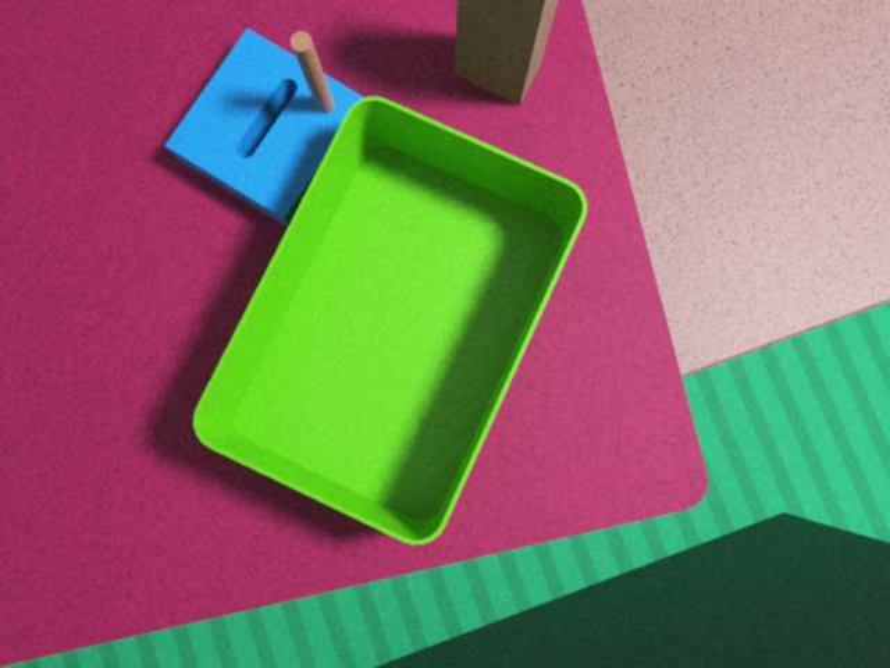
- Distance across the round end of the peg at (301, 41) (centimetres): 1cm
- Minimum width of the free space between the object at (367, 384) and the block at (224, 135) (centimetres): 1cm
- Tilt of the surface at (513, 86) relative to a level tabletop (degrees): 90 deg
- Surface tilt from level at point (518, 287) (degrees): 0 deg
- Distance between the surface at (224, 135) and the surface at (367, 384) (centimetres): 15cm
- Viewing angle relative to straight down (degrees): 7 deg
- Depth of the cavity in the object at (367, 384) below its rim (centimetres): 5cm
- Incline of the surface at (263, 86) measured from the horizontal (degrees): 0 deg
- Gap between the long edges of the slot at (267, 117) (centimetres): 1cm
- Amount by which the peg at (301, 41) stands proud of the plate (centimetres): 6cm
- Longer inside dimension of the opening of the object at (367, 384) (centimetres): 18cm
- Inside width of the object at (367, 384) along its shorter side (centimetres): 12cm
